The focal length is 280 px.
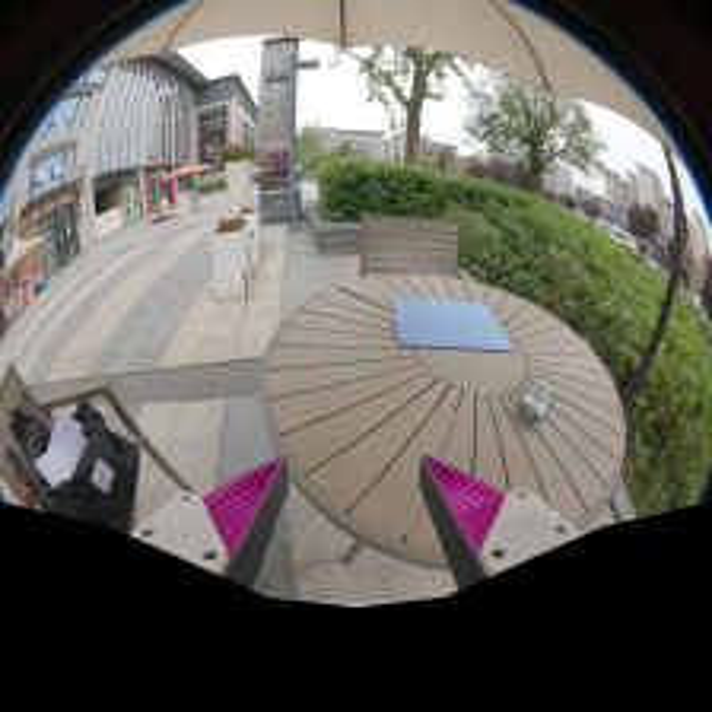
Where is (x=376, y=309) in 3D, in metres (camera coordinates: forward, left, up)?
(0.591, -0.044, 0.097)

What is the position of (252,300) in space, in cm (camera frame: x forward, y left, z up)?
(224.1, 88.7, 46.8)

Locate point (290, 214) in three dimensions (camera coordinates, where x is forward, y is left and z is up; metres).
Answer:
(4.350, 1.148, 2.462)

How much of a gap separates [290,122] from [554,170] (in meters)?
5.616

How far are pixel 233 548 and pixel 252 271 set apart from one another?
287.3 cm

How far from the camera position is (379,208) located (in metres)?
3.235

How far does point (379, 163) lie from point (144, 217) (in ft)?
26.546

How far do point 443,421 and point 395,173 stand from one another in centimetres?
362.2

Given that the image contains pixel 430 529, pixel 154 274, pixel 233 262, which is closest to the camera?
pixel 430 529

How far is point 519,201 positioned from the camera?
2.943 m

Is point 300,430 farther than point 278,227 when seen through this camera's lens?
No

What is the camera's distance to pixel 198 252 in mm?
3365

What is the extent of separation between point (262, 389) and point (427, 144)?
19.255 feet

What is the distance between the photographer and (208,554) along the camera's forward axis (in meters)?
0.060

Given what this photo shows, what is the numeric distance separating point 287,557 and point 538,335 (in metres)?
1.078

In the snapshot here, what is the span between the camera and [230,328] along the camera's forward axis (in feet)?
6.156

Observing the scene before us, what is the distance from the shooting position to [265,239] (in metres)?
3.866

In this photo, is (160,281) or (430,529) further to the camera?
(160,281)

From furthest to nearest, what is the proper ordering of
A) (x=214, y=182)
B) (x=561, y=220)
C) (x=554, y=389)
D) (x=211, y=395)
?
1. (x=214, y=182)
2. (x=561, y=220)
3. (x=211, y=395)
4. (x=554, y=389)

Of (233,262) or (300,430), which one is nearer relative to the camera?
(300,430)

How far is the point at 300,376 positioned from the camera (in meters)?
0.417

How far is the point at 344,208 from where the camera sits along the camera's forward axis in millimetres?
3237

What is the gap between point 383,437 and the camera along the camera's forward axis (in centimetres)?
33.5
